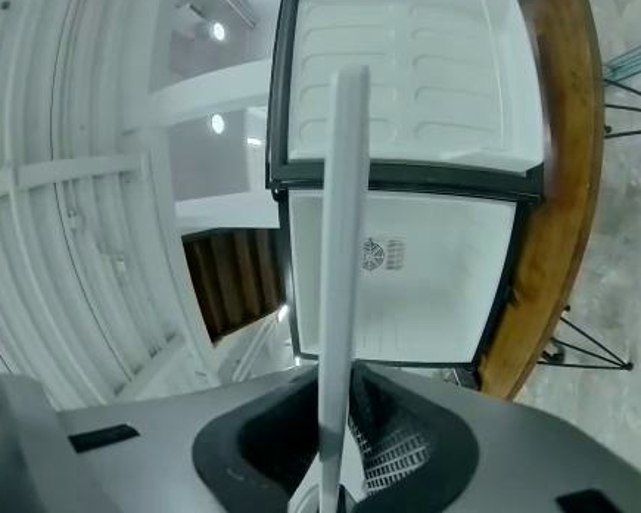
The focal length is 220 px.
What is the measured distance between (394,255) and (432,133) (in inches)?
14.45

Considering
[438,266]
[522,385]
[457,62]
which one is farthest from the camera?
[438,266]

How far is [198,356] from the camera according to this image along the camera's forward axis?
2.087 metres

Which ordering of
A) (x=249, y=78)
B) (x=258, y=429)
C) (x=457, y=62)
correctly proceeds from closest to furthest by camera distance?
1. (x=258, y=429)
2. (x=457, y=62)
3. (x=249, y=78)

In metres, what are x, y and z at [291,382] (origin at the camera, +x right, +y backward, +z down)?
(-0.012, -0.082, 0.050)

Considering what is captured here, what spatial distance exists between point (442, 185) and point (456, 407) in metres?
0.304

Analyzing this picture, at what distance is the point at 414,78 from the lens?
0.259 metres

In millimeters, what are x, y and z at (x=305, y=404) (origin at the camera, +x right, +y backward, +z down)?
(-7, -81, 60)

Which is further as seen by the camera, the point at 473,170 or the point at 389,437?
the point at 473,170

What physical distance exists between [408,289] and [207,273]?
2249 mm

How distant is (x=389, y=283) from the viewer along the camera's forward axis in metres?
0.616

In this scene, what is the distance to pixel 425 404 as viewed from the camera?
63mm

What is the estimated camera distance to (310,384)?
0.082 meters

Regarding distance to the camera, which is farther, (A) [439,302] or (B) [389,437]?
(A) [439,302]

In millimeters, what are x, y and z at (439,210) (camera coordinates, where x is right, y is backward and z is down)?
(309, -523, -121)

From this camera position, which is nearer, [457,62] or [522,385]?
[457,62]

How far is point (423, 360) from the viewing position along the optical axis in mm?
462

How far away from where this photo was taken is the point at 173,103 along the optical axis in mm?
1230

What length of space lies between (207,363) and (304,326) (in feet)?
7.667

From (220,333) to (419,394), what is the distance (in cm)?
289.8

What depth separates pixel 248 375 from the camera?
10.094ft

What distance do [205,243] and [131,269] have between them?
2.561ft

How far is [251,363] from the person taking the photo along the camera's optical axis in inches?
122.67
